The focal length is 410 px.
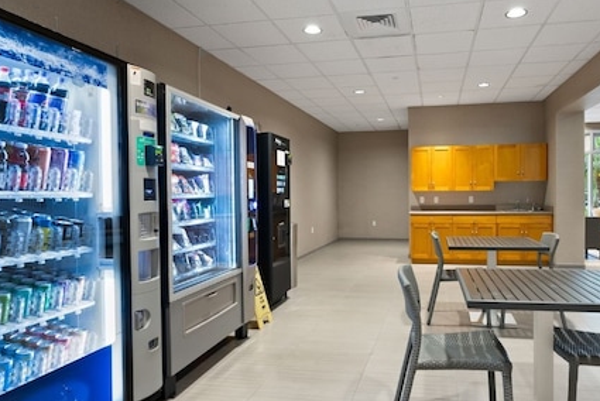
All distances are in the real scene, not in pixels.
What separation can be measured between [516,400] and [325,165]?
747cm

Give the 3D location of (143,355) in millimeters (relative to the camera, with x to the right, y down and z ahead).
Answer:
(-889, 896, 2556)

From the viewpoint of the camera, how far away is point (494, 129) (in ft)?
23.5

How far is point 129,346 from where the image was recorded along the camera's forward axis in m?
2.47

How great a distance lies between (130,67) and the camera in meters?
2.47

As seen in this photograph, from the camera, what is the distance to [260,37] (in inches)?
165

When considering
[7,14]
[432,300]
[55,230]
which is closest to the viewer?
[7,14]

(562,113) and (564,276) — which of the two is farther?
(562,113)

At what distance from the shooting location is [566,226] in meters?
6.19

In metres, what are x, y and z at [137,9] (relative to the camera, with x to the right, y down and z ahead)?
(-1.38, -1.67, 3.69)

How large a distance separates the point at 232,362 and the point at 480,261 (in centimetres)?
503

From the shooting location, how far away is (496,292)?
6.71ft

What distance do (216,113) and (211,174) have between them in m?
0.57

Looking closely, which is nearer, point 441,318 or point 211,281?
point 211,281

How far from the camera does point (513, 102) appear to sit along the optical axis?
23.0 ft

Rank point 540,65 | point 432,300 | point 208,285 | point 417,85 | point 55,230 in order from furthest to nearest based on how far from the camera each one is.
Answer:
point 417,85
point 540,65
point 432,300
point 208,285
point 55,230

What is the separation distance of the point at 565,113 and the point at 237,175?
5.47 m

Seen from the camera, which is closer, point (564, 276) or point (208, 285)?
point (564, 276)

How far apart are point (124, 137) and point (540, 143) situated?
22.7ft

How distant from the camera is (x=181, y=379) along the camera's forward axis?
3184mm

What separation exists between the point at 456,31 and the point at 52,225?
146 inches

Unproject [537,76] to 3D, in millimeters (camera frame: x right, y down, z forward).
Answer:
(3419, -1781, 5359)

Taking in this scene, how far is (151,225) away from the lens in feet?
8.48
